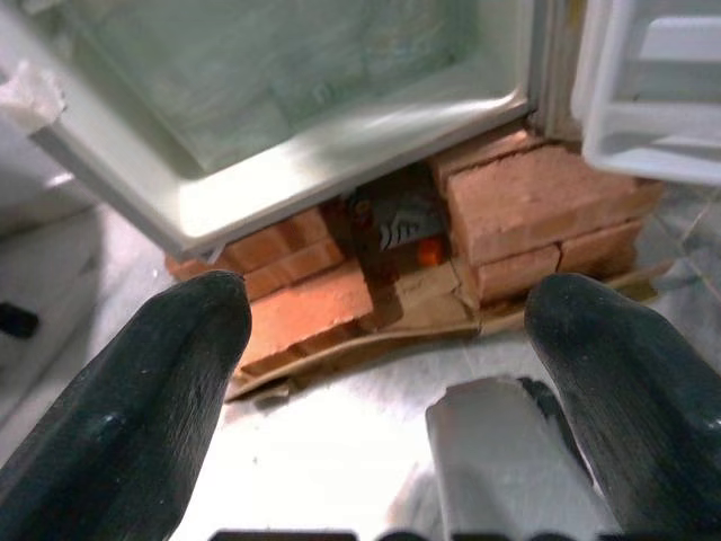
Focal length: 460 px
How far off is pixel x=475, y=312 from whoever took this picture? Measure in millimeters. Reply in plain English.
Measured from the camera, pixel x=475, y=312 is 585 mm away.
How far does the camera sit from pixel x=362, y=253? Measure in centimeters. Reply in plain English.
The distance from the camera to pixel x=362, y=253 is 70.0 cm.
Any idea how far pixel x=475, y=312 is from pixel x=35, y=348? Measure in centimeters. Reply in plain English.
A straight line from pixel x=475, y=312 to pixel x=35, y=348 would be 76.8 cm long.
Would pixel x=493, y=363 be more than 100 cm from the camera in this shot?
No.
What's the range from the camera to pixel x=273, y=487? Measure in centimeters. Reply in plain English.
Seen from the camera, pixel x=273, y=487 lies at a depth of 57.8 cm.
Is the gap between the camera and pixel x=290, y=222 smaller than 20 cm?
No.
